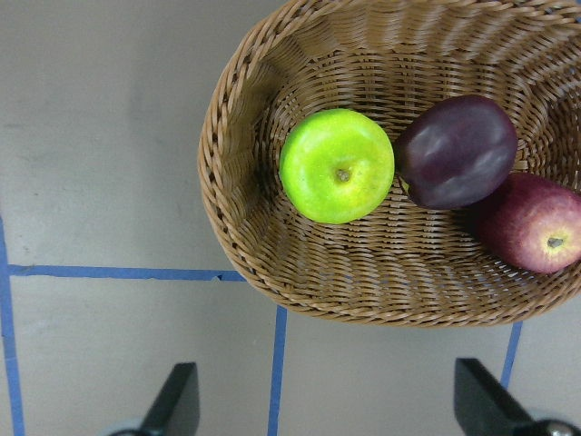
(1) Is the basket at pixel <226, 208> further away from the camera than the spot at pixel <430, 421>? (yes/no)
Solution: No.
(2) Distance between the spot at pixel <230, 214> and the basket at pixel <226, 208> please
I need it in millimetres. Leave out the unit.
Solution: 5
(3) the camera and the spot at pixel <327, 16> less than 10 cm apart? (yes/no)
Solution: No.
